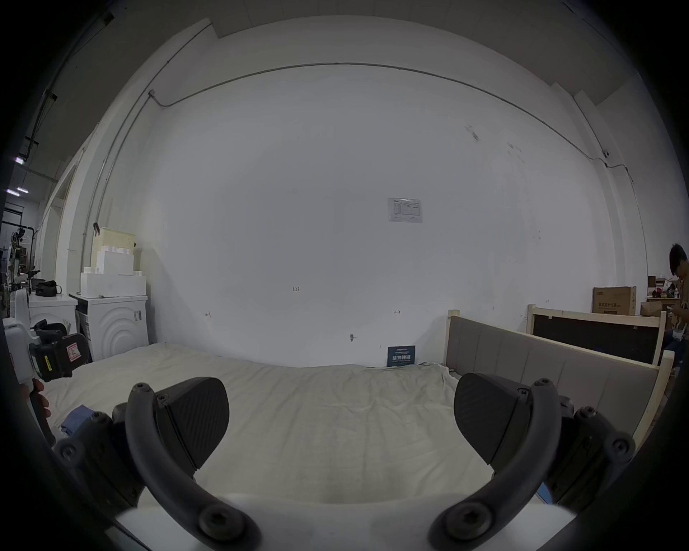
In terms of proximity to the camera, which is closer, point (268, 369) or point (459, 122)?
point (268, 369)

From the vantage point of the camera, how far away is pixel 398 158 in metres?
1.238

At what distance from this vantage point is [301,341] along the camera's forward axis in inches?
46.50

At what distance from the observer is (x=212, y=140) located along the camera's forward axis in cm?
125.3

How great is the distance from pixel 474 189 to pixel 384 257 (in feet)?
2.943

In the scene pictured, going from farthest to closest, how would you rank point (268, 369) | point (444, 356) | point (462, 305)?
point (462, 305) > point (444, 356) > point (268, 369)

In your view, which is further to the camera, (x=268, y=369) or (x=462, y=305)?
(x=462, y=305)

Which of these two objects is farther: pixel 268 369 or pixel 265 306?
pixel 265 306

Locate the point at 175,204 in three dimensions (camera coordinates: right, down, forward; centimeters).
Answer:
(-139.4, -58.7, 122.6)

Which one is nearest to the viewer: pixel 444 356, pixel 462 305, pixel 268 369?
pixel 268 369

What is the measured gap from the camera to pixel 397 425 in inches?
22.01

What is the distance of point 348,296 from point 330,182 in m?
0.732

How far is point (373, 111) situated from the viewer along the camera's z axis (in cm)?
125.6

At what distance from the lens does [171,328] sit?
117.9 centimetres

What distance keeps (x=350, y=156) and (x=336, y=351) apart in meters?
1.274

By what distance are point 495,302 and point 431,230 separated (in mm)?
709

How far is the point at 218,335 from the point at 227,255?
1.796 ft

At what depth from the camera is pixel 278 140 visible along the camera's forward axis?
4.089 feet

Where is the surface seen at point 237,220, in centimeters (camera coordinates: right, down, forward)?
(-72.7, -37.7, 121.9)

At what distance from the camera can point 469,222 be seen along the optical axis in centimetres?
122.0

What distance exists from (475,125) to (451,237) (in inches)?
47.39

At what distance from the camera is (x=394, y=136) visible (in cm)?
124.5

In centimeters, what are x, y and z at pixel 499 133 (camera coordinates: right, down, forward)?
(147.0, -136.1, 124.4)
